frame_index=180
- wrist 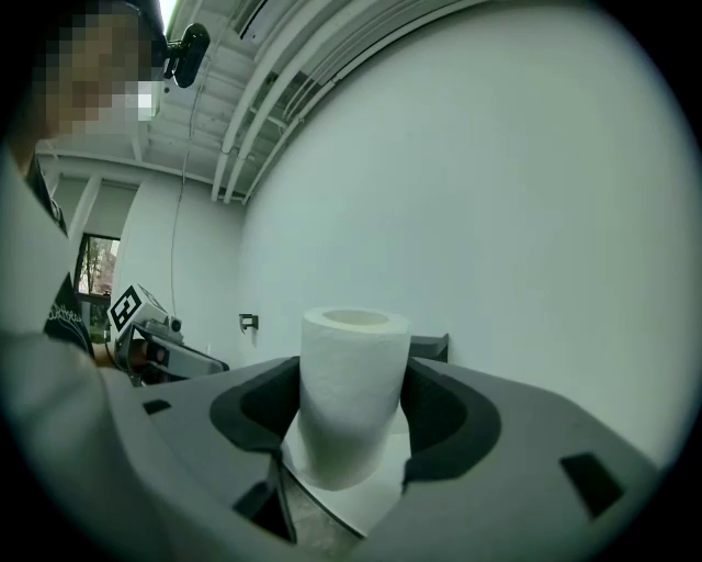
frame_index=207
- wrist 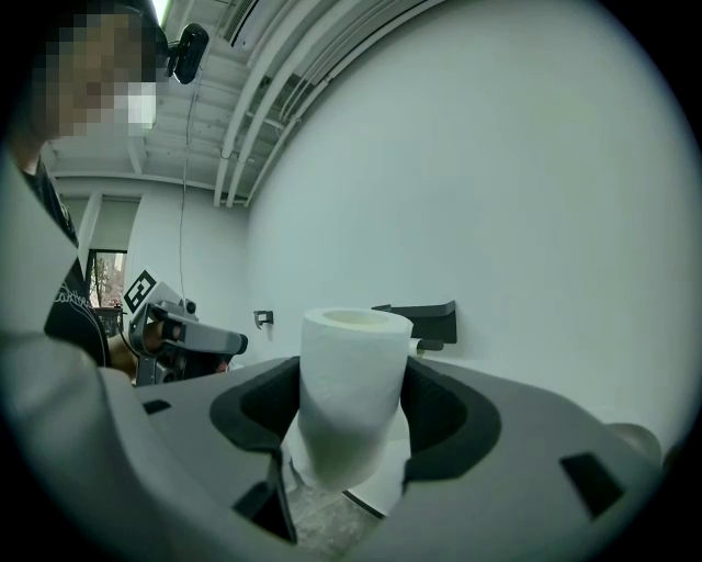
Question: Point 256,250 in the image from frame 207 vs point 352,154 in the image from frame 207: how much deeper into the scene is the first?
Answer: approx. 96.2cm

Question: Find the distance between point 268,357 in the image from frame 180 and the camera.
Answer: approx. 85.4cm

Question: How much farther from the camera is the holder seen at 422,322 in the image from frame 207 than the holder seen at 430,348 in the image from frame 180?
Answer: 15.8cm

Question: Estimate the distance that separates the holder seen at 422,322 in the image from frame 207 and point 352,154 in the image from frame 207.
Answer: approx. 66.7cm

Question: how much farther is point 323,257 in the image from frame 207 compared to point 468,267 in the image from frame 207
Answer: approx. 37.5cm

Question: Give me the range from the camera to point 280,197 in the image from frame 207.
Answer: approx. 114.3cm

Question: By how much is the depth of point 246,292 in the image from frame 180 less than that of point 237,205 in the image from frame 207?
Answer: 64.7cm

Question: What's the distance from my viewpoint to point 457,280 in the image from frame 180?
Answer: approx. 27.5cm

